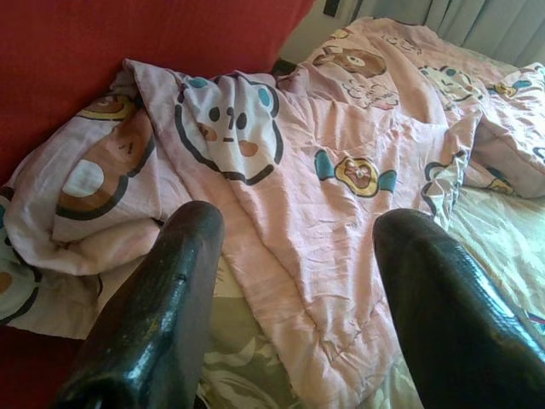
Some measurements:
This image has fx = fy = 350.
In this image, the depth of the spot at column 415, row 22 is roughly 138.9 cm.
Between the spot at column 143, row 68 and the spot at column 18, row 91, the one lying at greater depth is the spot at column 143, row 68.
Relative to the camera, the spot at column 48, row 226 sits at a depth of 35.5 cm.
